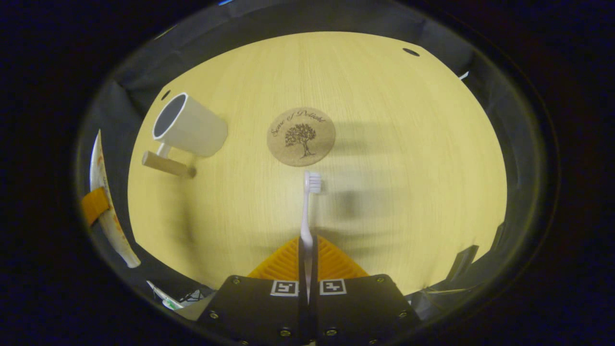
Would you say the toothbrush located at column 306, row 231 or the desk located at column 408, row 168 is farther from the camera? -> desk
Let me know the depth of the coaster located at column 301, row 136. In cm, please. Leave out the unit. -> 21.8
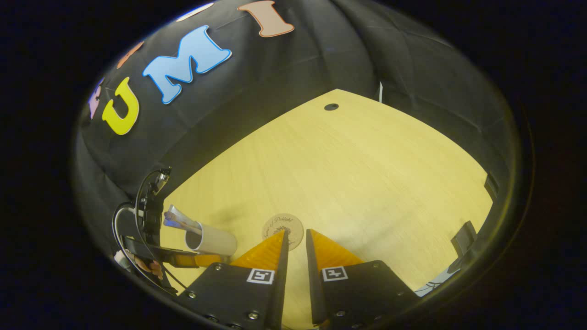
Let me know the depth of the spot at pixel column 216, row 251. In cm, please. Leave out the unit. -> 24.7
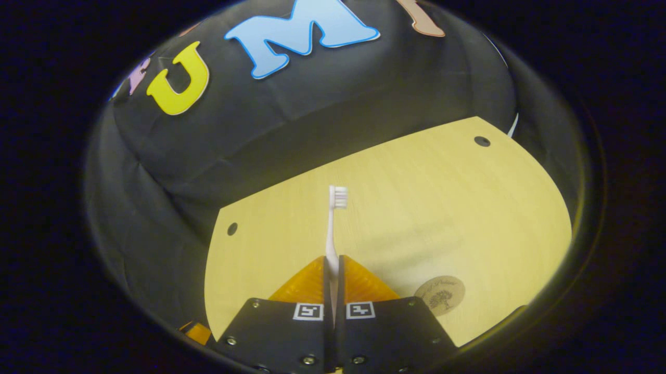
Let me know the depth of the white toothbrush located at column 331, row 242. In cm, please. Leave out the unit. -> 15.4
